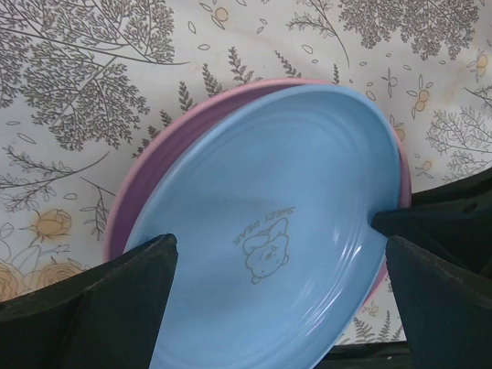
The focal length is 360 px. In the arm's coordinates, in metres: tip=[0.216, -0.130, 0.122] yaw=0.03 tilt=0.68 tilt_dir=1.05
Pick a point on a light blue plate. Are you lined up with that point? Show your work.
Light blue plate: at (267, 205)
Going straight down, the gripper lands at: (242, 204)
Error right in the picture ≈ 0.017 m
Error up in the picture ≈ -0.005 m
Picture right, in the arm's axes = (cos(yaw), sin(yaw)) = (cos(0.03), sin(0.03)) = (1.000, 0.030)
Picture up, in the arm's axes = (-sin(yaw), cos(yaw)) = (-0.030, 1.000)
Move = error right × picture right + error up × picture up = 0.017 × (1.000, 0.030) + (-0.005) × (-0.030, 1.000) = (0.017, -0.004) m
Target = tip + move = (0.216, -0.130) + (0.017, -0.004) = (0.233, -0.134) m
Distance to move = √(0.017² + (-0.004)²) = 0.017 m
Lined up (within 0.02 m)? 0.017 < 0.02, so yes
